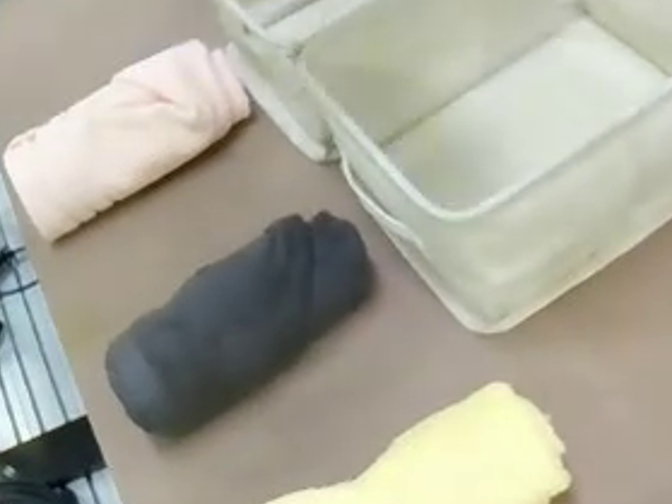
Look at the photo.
(1) Give the 3D distance separating pixel x=405, y=273 and pixel x=242, y=198. Answer in mm. Reply in plain English.
Solution: ~176 millimeters
(2) Check: the grey roll at x=237, y=324 nearer than 800 millimeters to camera? If it isn't there, say 'none'.
Solution: Yes
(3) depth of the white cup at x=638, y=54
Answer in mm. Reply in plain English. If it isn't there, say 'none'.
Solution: none
